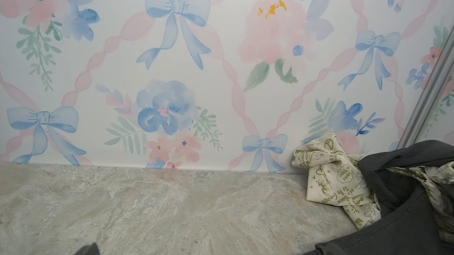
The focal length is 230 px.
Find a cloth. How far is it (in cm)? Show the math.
Pixel: (337, 187)
Edge pixels: (317, 138), (352, 221)
Size in pixels = √((352 − 317)² + (221 − 138)²) = 90 px
True size ≈ 22.0 cm
Depth = focal length × true size / size in pixels = 230 × 22.0 / 90 = 56.2 cm
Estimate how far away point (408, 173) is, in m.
0.485
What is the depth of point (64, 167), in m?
0.537
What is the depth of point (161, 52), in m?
0.537
